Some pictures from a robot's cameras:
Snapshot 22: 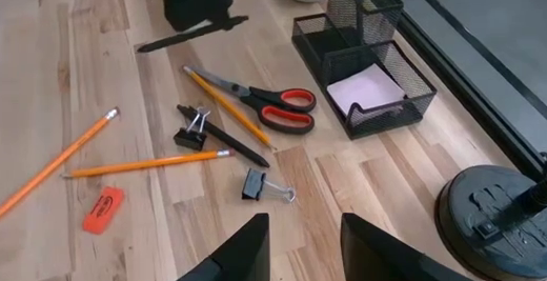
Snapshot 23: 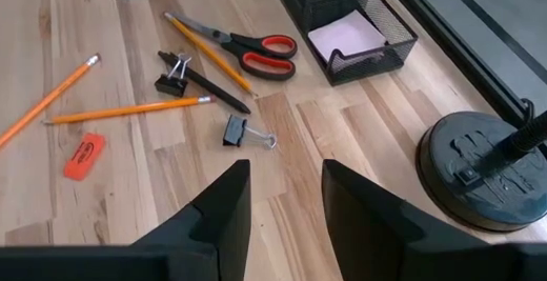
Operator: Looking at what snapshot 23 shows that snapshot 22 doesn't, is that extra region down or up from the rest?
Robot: down
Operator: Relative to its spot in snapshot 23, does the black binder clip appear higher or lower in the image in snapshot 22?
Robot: lower
